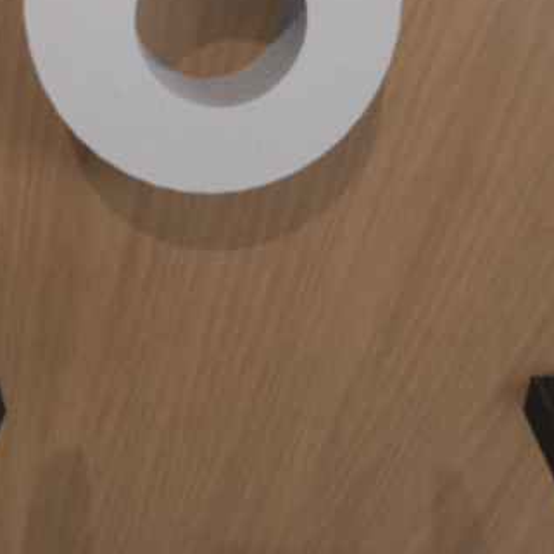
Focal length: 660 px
### Estimate the distance from the camera to the point at (413,370).
1) 5 cm
2) 10 cm
3) 21 cm
4) 2 cm
3) 21 cm

### i need the depth for the point at (270,73)
1) 13 cm
2) 9 cm
1) 13 cm

### Which one is more in the foreground, the point at (299,366) or the point at (201,73)?
1) the point at (201,73)
2) the point at (299,366)
1) the point at (201,73)

### How much distance lies between the point at (413,370) and the point at (327,78), point to point?
1) 3 cm
2) 11 cm
3) 2 cm
4) 6 cm
2) 11 cm

### The point at (480,119) is it farther from camera than the point at (327,78)?
1) No
2) Yes
2) Yes

### Report the depth value at the point at (363,16).
1) 49 cm
2) 19 cm
3) 31 cm
4) 12 cm
4) 12 cm

